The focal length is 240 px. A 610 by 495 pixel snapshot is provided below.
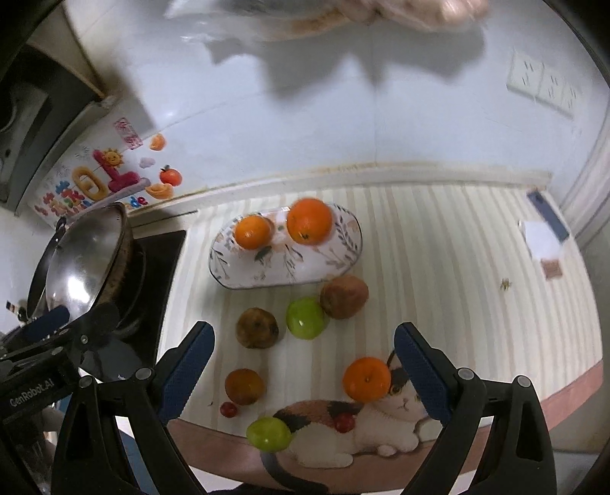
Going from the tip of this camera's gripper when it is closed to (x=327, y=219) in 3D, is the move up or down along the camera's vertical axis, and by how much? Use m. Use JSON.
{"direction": "up", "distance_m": 0.098}

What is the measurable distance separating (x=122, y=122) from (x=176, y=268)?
0.35 metres

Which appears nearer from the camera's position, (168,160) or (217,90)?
(217,90)

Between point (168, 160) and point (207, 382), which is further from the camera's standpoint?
point (168, 160)

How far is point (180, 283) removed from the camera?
0.45 meters

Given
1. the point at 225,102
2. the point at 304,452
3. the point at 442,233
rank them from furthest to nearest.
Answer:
1. the point at 442,233
2. the point at 225,102
3. the point at 304,452

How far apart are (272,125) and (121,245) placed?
0.34 metres

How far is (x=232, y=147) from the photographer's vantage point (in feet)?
1.33

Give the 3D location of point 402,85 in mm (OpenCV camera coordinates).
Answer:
(159, -280, 277)

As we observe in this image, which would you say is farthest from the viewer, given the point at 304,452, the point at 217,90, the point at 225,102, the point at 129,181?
the point at 129,181

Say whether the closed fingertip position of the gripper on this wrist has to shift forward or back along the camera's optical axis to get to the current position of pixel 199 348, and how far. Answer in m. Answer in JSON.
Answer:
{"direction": "back", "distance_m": 0.034}

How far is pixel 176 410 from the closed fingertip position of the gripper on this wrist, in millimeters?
83

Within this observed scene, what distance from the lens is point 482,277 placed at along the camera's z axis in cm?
32.7

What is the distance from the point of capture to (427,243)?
0.38 meters

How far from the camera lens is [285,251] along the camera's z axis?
421 millimetres

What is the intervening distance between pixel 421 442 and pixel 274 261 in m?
0.39

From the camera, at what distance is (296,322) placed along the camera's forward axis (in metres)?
0.31

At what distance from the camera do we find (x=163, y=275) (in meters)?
0.46

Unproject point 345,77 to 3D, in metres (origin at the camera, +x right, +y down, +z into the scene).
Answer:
(0.065, -0.281, 0.280)

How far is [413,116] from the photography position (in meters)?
0.33

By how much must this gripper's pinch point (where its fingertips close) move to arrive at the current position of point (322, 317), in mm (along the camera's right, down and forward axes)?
(25, 45, 195)

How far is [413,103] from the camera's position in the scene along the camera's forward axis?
304 millimetres

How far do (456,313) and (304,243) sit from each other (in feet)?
0.90

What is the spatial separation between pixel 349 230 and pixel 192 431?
0.45 meters

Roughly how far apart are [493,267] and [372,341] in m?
0.27

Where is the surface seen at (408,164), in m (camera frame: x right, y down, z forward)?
(0.215, -0.196, 0.424)

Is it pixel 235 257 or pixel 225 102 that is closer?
pixel 225 102
